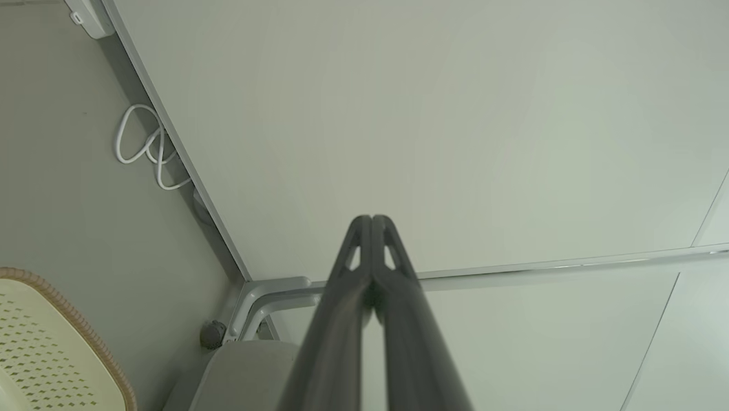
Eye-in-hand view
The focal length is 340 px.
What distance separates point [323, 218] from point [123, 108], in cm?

46.9 cm.

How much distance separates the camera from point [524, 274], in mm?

882 mm.

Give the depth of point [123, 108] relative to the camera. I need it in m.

0.684 m.

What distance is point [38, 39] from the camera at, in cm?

52.5 cm.

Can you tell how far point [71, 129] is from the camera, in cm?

57.1 cm.

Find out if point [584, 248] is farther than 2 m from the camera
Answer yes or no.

No.

